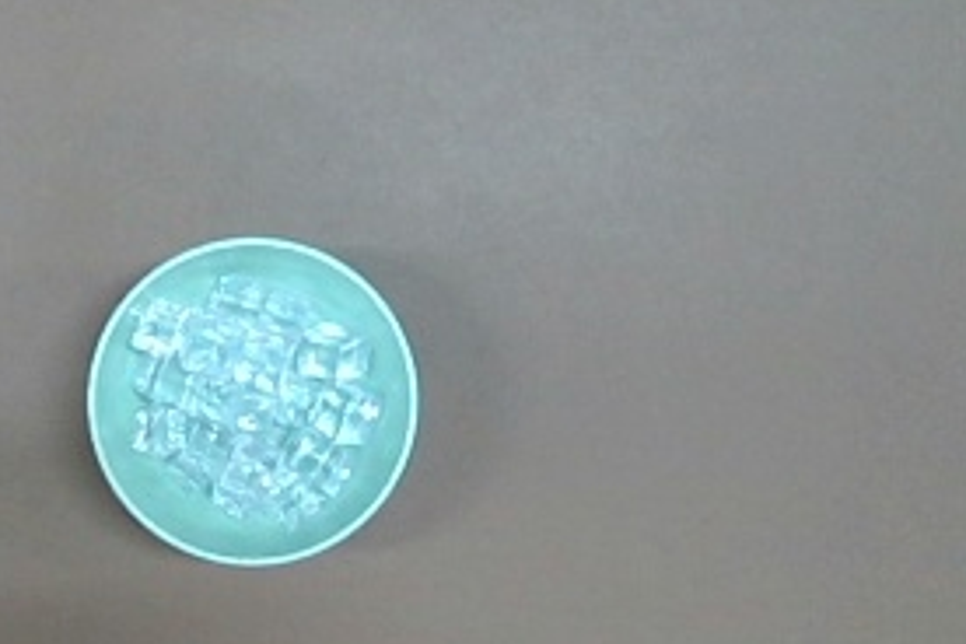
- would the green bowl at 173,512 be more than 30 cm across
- No.
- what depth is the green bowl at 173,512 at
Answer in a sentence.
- In this image, the depth of the green bowl at 173,512 is roughly 57.3 cm.
